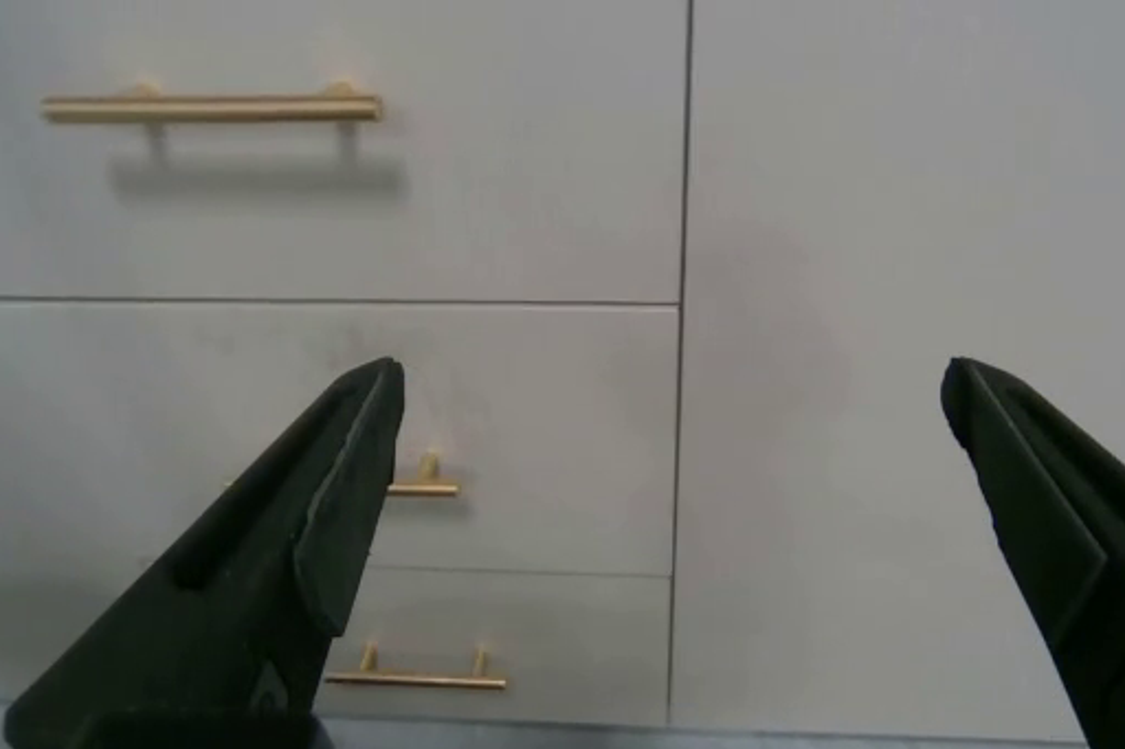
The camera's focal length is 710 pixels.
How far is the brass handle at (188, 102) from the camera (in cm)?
29.5
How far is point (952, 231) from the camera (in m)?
0.329
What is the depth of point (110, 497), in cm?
47.6
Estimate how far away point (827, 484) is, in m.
0.439
